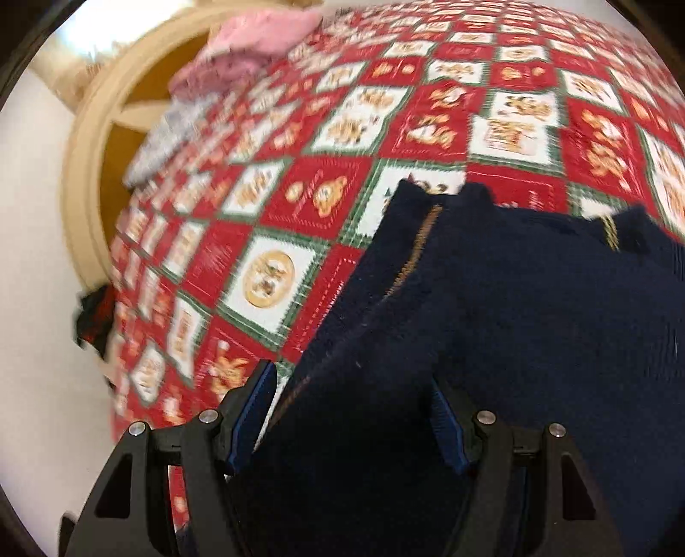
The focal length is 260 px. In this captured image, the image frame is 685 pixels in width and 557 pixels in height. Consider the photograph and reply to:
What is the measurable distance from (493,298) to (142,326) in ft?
1.508

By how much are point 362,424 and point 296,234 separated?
16.6cm

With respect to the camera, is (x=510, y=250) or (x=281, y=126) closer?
(x=510, y=250)

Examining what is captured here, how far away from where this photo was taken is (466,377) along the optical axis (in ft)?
0.356

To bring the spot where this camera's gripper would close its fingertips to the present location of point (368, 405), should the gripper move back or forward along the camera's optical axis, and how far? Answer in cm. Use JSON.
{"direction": "back", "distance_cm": 2.2}

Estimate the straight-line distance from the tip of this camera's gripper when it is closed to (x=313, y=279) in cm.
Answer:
8.6

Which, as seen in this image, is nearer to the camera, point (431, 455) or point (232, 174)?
point (431, 455)

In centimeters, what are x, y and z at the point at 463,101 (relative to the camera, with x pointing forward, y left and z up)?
(20.0, -12.4, 20.3)

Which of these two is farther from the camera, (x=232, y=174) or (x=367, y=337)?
(x=232, y=174)

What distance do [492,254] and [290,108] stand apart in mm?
388

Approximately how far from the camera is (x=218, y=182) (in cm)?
33.5

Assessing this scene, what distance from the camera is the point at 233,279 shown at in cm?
23.4

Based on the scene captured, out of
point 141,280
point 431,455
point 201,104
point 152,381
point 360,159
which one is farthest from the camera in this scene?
point 201,104

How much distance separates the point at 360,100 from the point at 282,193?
0.541 feet

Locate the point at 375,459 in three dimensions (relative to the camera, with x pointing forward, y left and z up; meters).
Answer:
(0.104, -0.014, -0.076)

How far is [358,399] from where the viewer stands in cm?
10.8

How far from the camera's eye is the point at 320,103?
0.301m

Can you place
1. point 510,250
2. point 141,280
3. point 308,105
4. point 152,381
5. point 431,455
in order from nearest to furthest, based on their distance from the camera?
1. point 431,455
2. point 510,250
3. point 152,381
4. point 308,105
5. point 141,280

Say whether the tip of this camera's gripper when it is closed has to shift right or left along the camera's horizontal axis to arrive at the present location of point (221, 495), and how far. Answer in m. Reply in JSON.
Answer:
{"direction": "left", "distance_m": 0.029}

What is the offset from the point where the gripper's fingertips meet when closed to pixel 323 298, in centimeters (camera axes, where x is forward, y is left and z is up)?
(5.7, 1.6, 3.4)

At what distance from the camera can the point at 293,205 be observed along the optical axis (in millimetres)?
234

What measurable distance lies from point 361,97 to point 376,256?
0.848 ft

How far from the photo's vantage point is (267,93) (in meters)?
0.436

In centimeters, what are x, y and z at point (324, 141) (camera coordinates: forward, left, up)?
(25.6, 2.3, 17.0)

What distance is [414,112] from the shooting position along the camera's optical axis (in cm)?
22.1

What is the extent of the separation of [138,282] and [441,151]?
52.5cm

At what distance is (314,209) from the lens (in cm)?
22.2
